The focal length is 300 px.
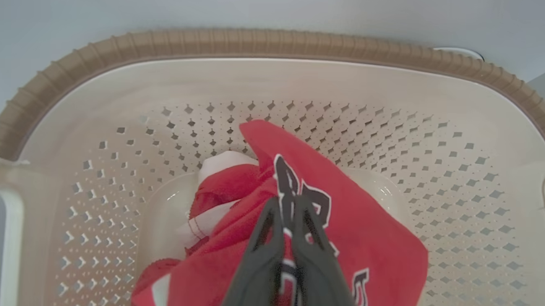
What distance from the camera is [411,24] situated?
0.166m

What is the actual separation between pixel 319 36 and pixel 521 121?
0.415 ft

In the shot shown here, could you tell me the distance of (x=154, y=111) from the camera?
0.196 m

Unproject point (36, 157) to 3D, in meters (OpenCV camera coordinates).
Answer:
(-0.123, 0.002, 0.160)

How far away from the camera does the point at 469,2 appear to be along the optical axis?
0.152 meters

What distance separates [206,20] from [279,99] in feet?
0.224

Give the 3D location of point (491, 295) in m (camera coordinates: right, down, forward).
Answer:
(0.145, 0.094, 0.182)

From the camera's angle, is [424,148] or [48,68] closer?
[48,68]

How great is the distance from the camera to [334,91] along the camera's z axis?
7.78 inches

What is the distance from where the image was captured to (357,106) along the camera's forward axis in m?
0.211

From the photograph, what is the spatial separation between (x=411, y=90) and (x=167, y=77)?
0.147 m

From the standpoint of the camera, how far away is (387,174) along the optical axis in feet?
0.868

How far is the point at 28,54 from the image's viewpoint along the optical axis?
0.532ft

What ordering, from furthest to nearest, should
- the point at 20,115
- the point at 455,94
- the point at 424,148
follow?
1. the point at 424,148
2. the point at 455,94
3. the point at 20,115

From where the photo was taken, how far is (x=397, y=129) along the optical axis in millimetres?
225

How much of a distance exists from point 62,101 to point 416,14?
0.186 m

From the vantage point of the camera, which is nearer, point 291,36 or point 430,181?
point 291,36
